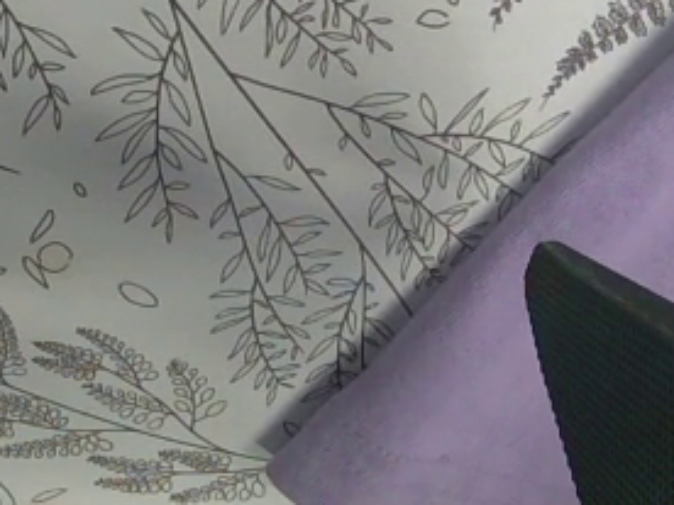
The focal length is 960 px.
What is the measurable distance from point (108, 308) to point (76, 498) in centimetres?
4.9

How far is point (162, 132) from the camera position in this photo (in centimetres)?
14.8

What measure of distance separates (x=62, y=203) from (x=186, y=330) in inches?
1.39

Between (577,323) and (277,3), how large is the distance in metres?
0.062

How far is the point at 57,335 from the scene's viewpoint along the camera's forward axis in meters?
0.167

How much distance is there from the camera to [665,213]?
18.3cm

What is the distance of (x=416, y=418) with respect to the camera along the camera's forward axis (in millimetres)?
191

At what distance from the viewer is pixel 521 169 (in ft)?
0.556

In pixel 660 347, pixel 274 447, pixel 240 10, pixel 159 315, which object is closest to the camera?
pixel 660 347

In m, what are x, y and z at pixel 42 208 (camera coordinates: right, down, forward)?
(-0.047, -0.007, 0.151)

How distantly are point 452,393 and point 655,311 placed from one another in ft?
0.257

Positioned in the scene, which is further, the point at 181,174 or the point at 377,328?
the point at 377,328

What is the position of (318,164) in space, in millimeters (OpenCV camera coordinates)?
(-3, -15, 159)

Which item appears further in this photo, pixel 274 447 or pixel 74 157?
pixel 274 447

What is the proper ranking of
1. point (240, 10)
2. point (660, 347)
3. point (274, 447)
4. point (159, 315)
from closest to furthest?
point (660, 347) < point (240, 10) < point (159, 315) < point (274, 447)

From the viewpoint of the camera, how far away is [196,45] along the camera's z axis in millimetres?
141

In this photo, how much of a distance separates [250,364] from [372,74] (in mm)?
62

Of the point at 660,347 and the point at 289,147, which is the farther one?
the point at 289,147

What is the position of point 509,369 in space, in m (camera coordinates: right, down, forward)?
(0.033, 0.022, 0.192)

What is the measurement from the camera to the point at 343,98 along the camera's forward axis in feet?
0.501

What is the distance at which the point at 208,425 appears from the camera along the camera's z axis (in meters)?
0.189

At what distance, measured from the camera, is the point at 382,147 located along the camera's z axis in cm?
16.0

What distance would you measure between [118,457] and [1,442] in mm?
23
